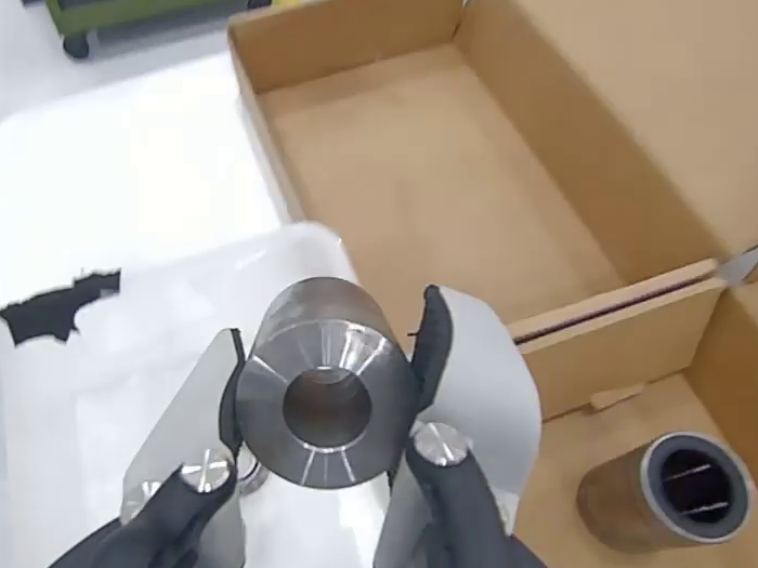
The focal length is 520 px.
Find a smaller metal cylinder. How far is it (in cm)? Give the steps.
Pixel: (675, 490)
Edge pixels: (578, 500), (748, 482)
Span in pixels = √((748 − 578)² + (500 − 482)²) = 171 px
True span ≈ 8.0 cm
Depth = focal length × true span ÷ span in pixels = 520 × 8.0 ÷ 171 = 24.3 cm
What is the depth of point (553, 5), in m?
0.375
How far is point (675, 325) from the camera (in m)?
0.280
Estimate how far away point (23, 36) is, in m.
1.422
